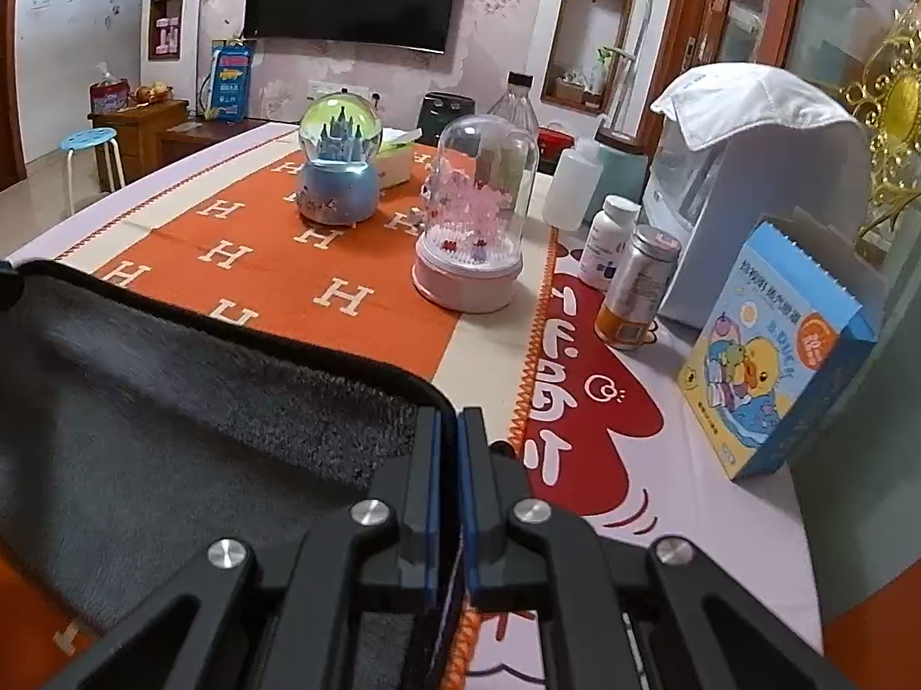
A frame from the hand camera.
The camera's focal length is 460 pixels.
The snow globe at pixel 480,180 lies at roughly 399 millimetres from the camera.
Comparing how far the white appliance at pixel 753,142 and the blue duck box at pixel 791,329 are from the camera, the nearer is the blue duck box.
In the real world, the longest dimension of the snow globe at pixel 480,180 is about 180 millimetres.
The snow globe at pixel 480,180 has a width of 96 millimetres.
